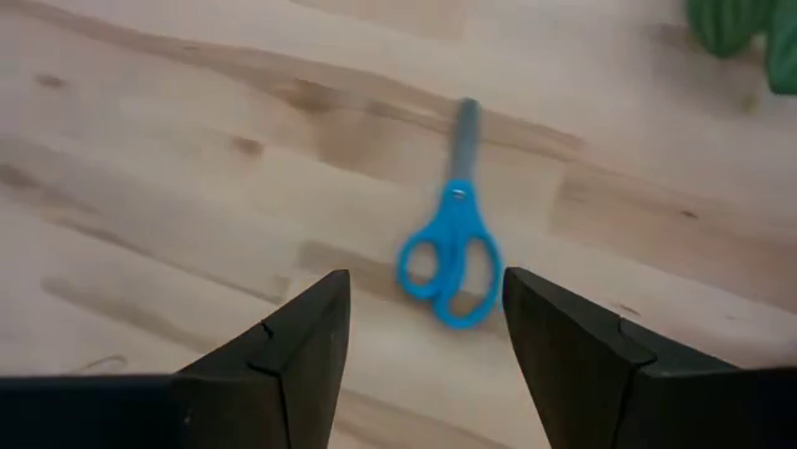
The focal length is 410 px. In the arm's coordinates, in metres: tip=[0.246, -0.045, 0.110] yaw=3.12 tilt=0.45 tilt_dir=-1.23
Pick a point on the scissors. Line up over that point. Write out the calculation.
Scissors: pixel (455, 228)
Spot straight below the gripper: (452, 267)
Gap right in the image ≈ 0.002 m
Gap up in the image ≈ 0.022 m
Image right, in the arm's axes = (cos(yaw), sin(yaw)) = (cos(3.12), sin(3.12)) = (-1.000, 0.022)
Image up, in the arm's axes = (-sin(yaw), cos(yaw)) = (-0.022, -1.000)
Move = gap right × image right + gap up × image up = 0.002 × (-1.000, 0.022) + 0.022 × (-0.022, -1.000) = (-0.002, -0.022) m
Target = tip + move = (0.246, -0.045) + (-0.002, -0.022) = (0.244, -0.067) m
Length of the move = √((-0.002)² + (-0.022)²) = 0.022 m
Lined up to begin with (within 0.02 m)? 0.022 ≥ 0.02, so no
